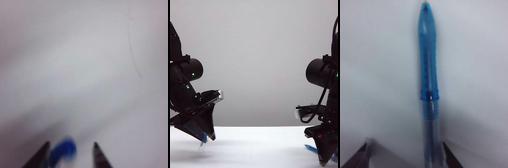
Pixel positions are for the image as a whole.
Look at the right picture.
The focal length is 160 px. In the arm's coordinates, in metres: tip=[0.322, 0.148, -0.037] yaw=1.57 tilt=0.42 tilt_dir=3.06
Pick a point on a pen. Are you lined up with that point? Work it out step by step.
Pen: pixel (429, 88)
Where the gripper would land: (403, 138)
Offset right in the image ~ 0.016 m
Offset up in the image ~ 0.034 m
Image right, in the arm's axes = (cos(yaw), sin(yaw)) = (cos(1.57), sin(1.57)) = (0.001, 1.000)
Image up, in the arm's axes = (-sin(yaw), cos(yaw)) = (-1.000, 0.001)
Move = offset right * image right + offset up * image up = 0.016 * (0.001, 1.000) + 0.034 * (-1.000, 0.001) = (-0.034, 0.016) m
Target = tip + move = (0.322, 0.148) + (-0.034, 0.016) = (0.288, 0.164) m
Length of the move = sqrt((-0.034)**2 + 0.016**2) = 0.038 m
Lined up (within 0.02 m)? 0.038 >= 0.02, so no
